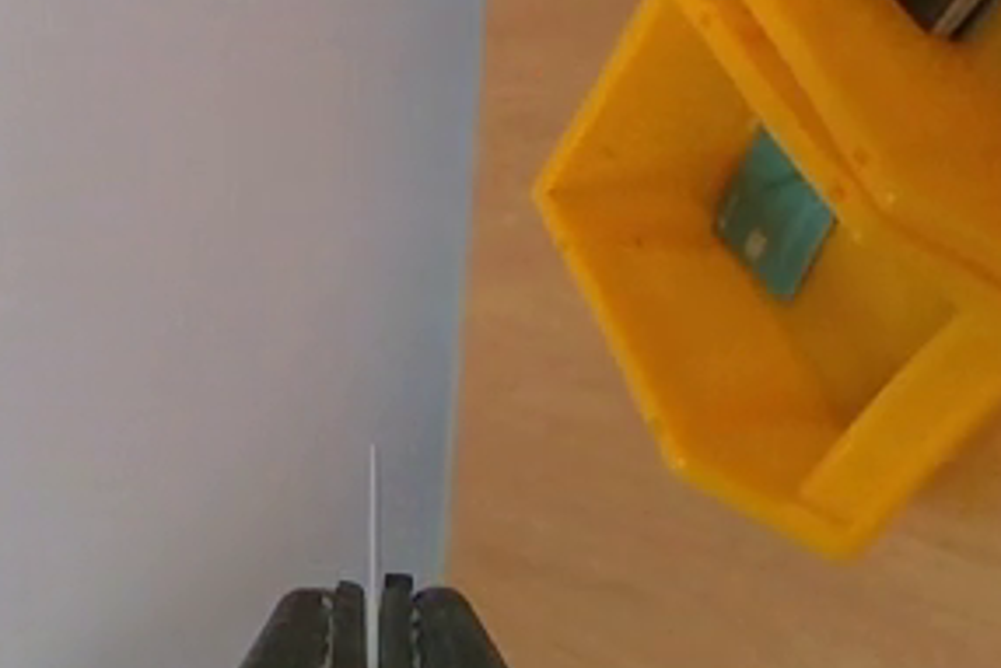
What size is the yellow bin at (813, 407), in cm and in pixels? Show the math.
True size ≈ 18.1 cm
Edge pixels: (581, 112), (937, 463)
Apparent size = √((937 - 581)² + (463 - 112)²) = 500 px
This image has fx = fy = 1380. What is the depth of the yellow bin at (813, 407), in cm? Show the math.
Depth = focal length × true size / apparent size = 1380 × 18.1 / 500 = 50.0 cm
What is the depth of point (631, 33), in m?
0.513
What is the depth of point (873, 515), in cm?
44.8
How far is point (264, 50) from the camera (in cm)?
77.9
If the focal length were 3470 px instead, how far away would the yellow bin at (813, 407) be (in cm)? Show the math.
Depth = focal length × true size / apparent size = 3470 × 18.1 / 500 = 125.6 cm
